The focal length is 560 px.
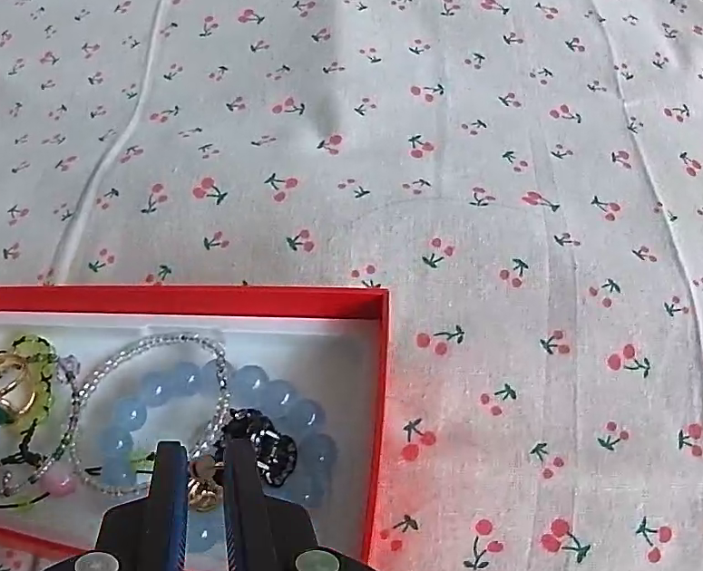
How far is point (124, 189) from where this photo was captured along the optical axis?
27.0 cm

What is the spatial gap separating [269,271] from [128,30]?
235 mm

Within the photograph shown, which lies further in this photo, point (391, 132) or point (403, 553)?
point (391, 132)

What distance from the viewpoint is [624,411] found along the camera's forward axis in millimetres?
194

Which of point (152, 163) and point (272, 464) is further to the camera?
point (152, 163)

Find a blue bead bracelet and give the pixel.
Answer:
[169,381]

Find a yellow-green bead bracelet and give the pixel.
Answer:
[33, 349]

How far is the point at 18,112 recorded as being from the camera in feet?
1.095

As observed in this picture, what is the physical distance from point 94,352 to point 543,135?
24.3cm

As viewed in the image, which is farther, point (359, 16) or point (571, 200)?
point (359, 16)

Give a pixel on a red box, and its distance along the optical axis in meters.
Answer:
(169, 299), 0.182 meters

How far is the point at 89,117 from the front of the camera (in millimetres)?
326

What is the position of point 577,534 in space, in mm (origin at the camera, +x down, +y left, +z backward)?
(81, -82, -168)

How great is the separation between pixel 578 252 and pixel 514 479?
100 mm

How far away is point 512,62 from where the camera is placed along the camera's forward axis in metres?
0.305

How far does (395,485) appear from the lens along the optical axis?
18.8 cm

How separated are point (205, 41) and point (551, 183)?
0.752 ft

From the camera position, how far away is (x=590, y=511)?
0.172 m

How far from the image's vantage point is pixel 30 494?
0.502 feet

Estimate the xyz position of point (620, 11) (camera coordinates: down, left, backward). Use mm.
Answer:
(-181, -193, -315)
